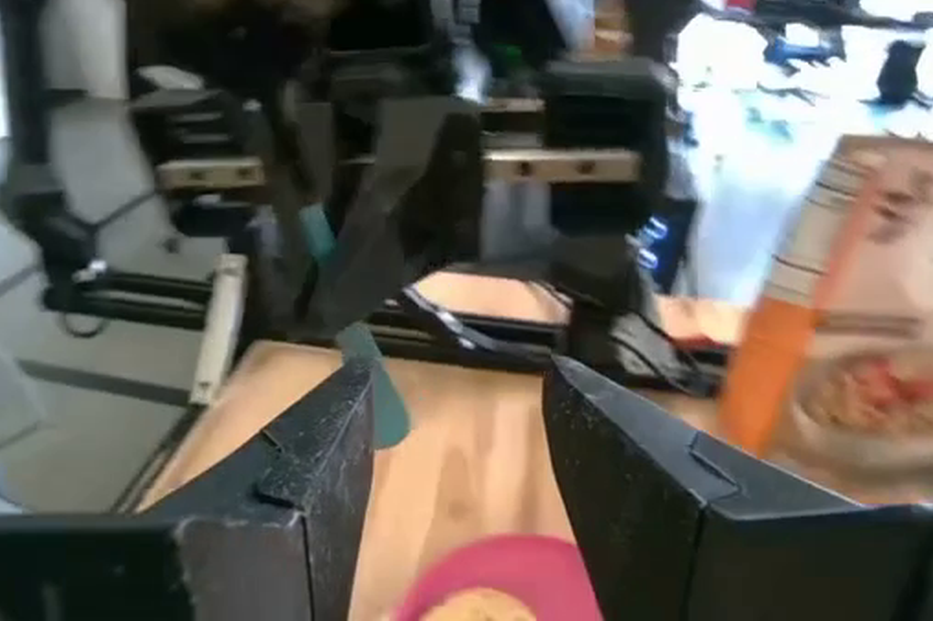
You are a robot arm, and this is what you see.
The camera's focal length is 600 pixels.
Q: If I wanted my jaws lined up with the magenta bowl at (496, 581), how far would I slide sideways?
A: right by 3.4 cm
Q: How far does the hand have to reach forward to get level with the magenta bowl at (496, 581)?
A: 21.6 cm
Q: L/R offset to the cereal box at (869, 309) from the tips?
A: right by 29.0 cm
Q: How far does the arm still need to advance before the fingertips are even with the cereal box at (869, 309)?
A: 28.2 cm
